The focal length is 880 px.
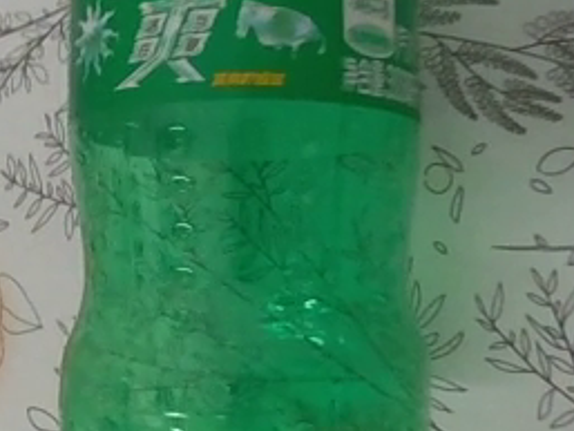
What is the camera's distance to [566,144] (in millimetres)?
172

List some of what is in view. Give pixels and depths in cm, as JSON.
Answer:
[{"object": "green Sprite bottle", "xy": [242, 195], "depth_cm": 12.9}]

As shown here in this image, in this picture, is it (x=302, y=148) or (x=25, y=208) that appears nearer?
(x=302, y=148)

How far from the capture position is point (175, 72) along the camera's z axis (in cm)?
12.7

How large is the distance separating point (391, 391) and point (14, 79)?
4.67 inches

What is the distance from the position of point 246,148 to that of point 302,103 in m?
0.010

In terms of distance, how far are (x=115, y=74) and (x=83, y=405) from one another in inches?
2.00

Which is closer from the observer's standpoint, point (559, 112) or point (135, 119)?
point (135, 119)

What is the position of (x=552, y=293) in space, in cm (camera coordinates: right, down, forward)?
(5.1, 1.5, 17.1)

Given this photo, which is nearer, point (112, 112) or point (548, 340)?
point (112, 112)

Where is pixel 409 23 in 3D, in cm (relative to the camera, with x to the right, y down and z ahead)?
(2.0, -3.1, 14.2)

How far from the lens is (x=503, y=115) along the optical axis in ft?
0.576

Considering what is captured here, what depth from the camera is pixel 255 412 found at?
5.02 inches

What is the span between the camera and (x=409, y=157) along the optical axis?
14.4 cm

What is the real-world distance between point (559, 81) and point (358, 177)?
2.42 inches

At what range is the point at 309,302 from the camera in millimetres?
131

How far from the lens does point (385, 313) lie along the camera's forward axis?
140mm

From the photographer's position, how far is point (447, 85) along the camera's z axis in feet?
0.585
